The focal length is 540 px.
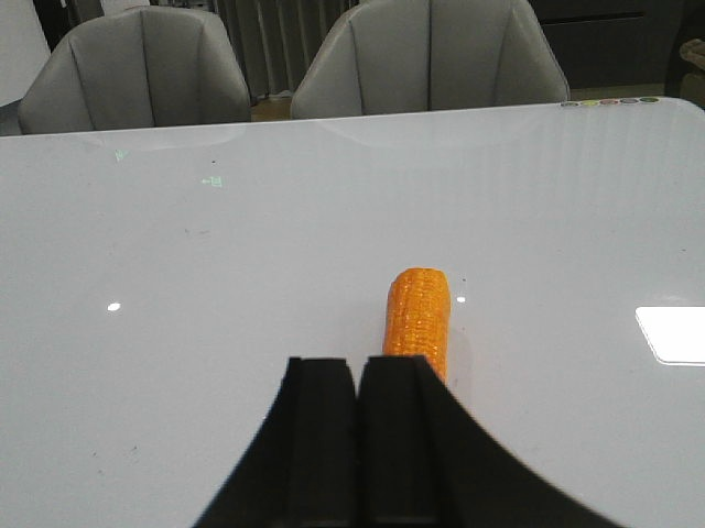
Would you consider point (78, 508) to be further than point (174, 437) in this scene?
No

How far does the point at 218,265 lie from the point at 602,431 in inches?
13.35

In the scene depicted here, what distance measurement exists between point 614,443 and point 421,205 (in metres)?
0.322

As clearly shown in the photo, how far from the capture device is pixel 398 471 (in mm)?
85

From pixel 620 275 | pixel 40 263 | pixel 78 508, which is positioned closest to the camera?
pixel 78 508

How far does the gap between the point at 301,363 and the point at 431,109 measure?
0.987 meters

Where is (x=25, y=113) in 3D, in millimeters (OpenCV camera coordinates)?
(-660, -281, 1119)

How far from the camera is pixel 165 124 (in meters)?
1.226

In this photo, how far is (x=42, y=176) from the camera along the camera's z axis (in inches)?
29.98

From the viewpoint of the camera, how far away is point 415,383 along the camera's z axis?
106mm

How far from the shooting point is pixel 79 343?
41.6 centimetres

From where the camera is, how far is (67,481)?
30.8 centimetres

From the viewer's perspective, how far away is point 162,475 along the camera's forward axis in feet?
1.001

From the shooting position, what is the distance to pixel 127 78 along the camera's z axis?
1198 mm

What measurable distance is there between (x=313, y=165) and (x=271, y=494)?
646 mm

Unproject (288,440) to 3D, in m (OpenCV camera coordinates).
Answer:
(-0.010, 0.031, 0.089)

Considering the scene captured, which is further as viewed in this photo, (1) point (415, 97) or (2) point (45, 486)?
(1) point (415, 97)

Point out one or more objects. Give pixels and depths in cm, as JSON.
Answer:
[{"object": "corn", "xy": [420, 314], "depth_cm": 34.1}]
